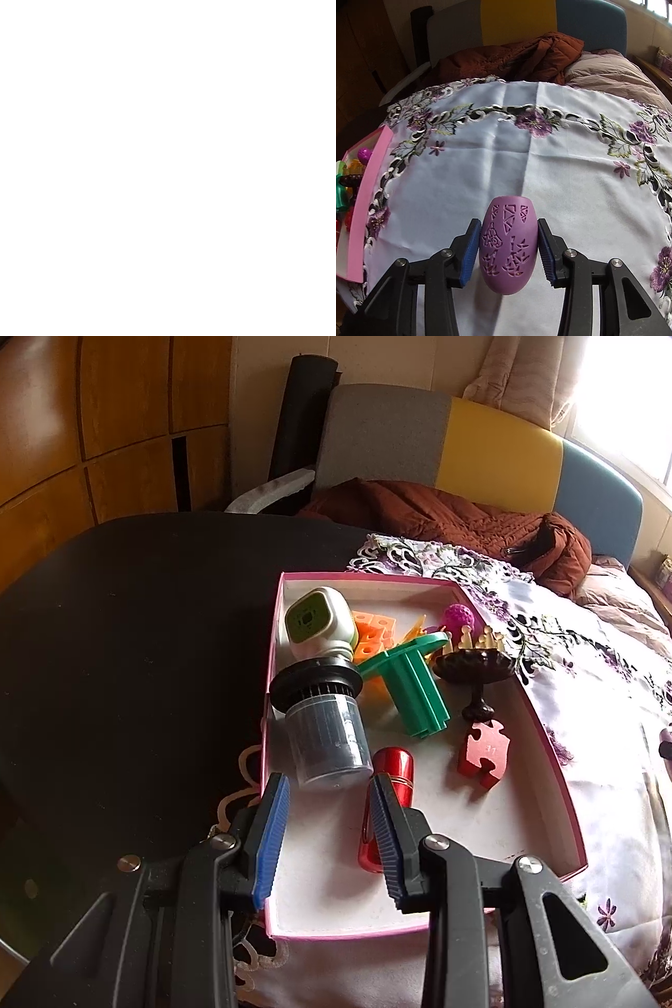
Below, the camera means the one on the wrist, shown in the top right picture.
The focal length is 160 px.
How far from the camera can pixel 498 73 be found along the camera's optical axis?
478 millimetres

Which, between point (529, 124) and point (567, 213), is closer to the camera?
point (567, 213)

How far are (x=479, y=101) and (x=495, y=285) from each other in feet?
0.945

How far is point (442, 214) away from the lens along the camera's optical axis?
0.164 metres

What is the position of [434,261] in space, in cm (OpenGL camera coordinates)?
(-3.6, -4.7, -6.6)

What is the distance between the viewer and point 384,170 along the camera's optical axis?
0.221 meters

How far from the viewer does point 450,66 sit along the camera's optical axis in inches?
21.51

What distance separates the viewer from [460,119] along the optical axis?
0.830 ft

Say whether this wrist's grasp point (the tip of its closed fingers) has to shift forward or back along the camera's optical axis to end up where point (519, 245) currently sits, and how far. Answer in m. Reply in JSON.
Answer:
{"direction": "back", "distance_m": 0.034}

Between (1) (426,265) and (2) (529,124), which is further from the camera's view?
(2) (529,124)

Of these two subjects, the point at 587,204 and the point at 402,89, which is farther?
the point at 402,89

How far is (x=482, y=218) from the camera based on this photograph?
0.158 m

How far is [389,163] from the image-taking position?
0.750 ft

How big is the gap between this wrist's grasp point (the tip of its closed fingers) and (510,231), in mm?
31

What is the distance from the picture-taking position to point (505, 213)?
10.3 centimetres

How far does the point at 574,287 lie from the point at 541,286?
8.6 centimetres

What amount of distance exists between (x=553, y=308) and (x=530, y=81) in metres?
0.552

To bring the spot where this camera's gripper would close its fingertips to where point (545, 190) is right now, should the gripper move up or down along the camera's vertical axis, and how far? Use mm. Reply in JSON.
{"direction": "up", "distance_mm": 23}

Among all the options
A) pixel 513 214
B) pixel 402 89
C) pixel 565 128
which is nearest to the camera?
pixel 513 214

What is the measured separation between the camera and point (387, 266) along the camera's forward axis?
4.99 inches

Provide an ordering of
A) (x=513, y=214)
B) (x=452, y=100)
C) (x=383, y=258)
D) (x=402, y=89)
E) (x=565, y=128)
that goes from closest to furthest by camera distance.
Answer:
(x=513, y=214)
(x=383, y=258)
(x=565, y=128)
(x=452, y=100)
(x=402, y=89)

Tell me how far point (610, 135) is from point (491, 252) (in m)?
0.235

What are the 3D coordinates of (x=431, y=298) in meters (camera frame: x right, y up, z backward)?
(-0.030, -0.051, -0.043)

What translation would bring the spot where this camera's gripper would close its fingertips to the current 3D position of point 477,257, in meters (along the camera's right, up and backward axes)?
(-0.030, -0.039, -0.008)

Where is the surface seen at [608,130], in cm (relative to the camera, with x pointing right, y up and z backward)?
(16.6, 6.3, -21.0)

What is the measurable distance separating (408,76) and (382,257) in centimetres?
91.7

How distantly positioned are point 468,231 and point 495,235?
0.060ft
